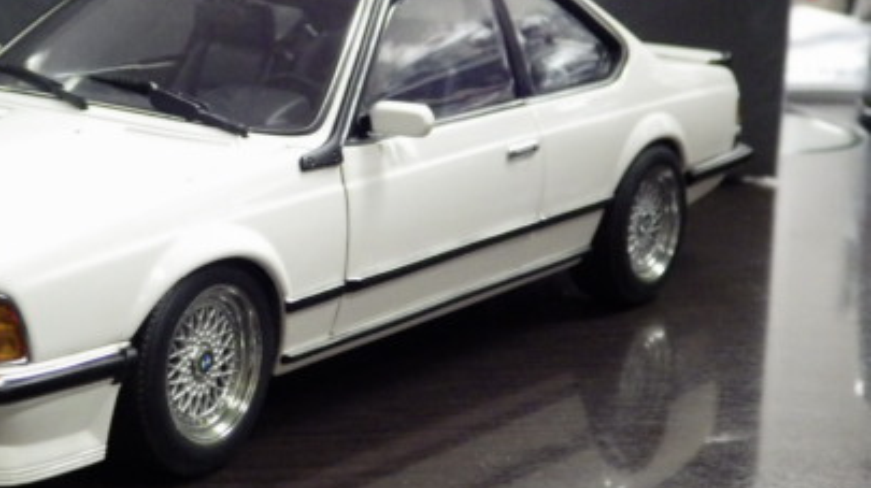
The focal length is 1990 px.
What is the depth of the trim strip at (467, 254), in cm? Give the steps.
Edges: (286, 309), (609, 202)
Actual span ≈ 6.1 cm
Span in the image = √((609 − 286)² + (309 − 202)²) = 340 px
Distance = focal length × actual span ÷ span in the image = 1990 × 6.1 ÷ 340 = 35.7 cm
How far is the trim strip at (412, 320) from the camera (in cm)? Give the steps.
Edges: (277, 367), (576, 265)
Actual span ≈ 5.7 cm
Span in the image = √((576 − 277)² + (367 − 265)²) = 316 px
Distance = focal length × actual span ÷ span in the image = 1990 × 5.7 ÷ 316 = 35.9 cm
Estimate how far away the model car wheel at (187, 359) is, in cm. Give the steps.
Edges: (232, 265), (168, 479)
Actual span ≈ 3.5 cm
Span in the image = √((232 − 168)² + (479 − 265)²) = 223 px
Distance = focal length × actual span ÷ span in the image = 1990 × 3.5 ÷ 223 = 31.2 cm
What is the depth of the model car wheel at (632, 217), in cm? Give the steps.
Edges: (677, 154), (598, 304)
Actual span ≈ 3.6 cm
Span in the image = √((677 − 598)² + (304 − 154)²) = 170 px
Distance = focal length × actual span ÷ span in the image = 1990 × 3.6 ÷ 170 = 42.1 cm
